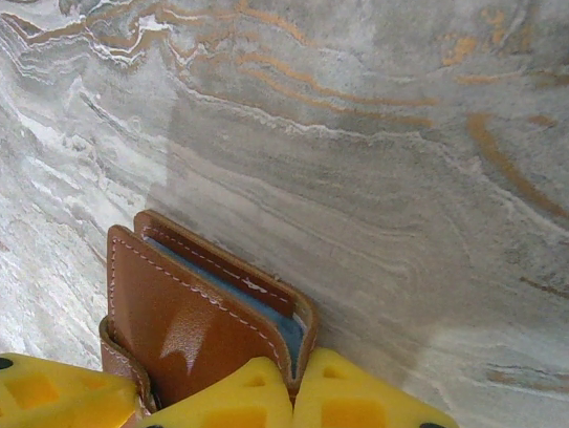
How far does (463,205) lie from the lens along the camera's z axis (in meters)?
0.072

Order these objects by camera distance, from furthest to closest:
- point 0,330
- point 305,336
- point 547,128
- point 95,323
point 0,330
point 95,323
point 305,336
point 547,128

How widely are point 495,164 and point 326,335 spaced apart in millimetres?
56

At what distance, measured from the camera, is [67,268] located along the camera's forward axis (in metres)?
0.167

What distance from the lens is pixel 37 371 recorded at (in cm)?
11.0

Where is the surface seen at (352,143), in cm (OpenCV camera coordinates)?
(1.3, -1.4, 8.1)

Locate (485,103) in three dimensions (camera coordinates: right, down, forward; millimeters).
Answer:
(32, -18, 65)

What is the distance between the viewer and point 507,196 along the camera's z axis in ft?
0.223

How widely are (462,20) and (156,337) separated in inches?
4.02

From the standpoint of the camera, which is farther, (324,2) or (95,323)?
(95,323)

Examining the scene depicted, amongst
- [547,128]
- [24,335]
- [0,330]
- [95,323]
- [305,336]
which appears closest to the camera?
[547,128]

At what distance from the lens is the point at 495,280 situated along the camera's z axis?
0.240 feet

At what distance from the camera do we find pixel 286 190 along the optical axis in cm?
9.3

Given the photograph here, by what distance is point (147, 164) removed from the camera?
11.8 centimetres

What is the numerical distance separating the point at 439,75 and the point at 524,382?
5.9 cm

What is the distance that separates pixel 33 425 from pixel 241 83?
95mm

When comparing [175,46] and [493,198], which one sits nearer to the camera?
[493,198]

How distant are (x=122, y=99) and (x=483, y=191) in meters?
0.095

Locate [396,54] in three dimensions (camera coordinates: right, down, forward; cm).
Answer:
(1.9, -2.8, 7.1)

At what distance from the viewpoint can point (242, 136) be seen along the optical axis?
95 mm

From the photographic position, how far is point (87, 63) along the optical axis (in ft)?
0.389

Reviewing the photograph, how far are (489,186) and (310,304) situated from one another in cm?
4.8

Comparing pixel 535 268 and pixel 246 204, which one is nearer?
pixel 535 268
